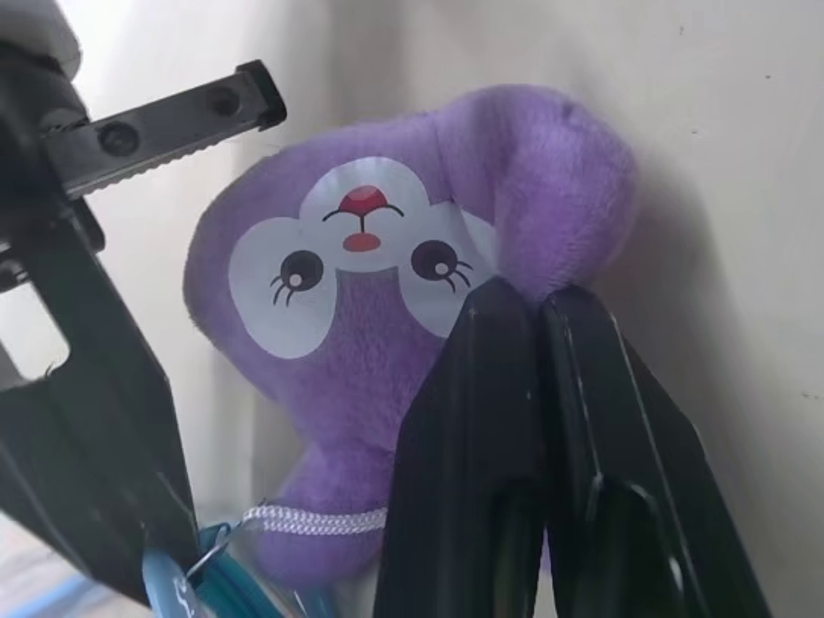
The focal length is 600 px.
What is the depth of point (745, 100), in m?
0.13
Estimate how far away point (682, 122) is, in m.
0.13
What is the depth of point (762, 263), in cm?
11.4
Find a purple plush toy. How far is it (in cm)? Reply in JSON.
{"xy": [336, 264], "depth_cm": 11.6}
